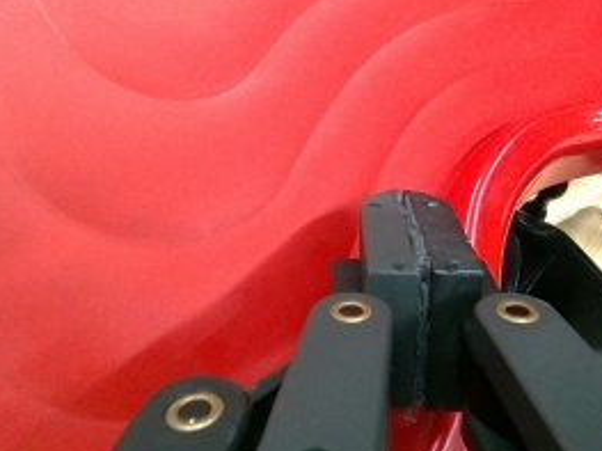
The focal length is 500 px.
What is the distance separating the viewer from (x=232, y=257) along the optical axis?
0.13 metres

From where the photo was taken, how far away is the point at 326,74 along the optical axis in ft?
0.46

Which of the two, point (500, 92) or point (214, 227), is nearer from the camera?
point (214, 227)

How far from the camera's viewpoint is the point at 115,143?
0.12 meters

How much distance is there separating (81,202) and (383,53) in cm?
9.2

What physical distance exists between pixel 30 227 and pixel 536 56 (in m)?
0.16

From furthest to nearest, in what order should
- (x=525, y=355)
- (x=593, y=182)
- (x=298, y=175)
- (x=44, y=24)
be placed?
(x=593, y=182), (x=298, y=175), (x=44, y=24), (x=525, y=355)

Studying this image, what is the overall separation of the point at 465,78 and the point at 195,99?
8.3 cm

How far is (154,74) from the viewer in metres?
0.12

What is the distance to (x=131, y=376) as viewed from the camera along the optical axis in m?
0.12

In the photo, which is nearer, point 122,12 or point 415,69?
point 122,12

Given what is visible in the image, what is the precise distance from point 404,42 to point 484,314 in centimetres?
10.5

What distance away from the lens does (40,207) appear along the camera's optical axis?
117mm

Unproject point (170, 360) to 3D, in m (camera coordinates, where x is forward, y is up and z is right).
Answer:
(0.126, -0.033, -0.032)

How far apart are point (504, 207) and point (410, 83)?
0.162 ft

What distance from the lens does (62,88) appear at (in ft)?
0.39

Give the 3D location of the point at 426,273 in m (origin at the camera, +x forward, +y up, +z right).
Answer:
(0.081, -0.008, 0.021)

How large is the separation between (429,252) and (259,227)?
2.31 inches

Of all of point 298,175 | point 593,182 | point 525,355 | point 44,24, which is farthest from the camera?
point 593,182

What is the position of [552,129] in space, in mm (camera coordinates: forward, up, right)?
(135, 28, 72)

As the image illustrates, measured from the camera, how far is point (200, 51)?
0.419 feet

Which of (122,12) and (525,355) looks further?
(122,12)

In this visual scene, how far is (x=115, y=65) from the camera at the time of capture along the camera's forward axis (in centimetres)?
12.1
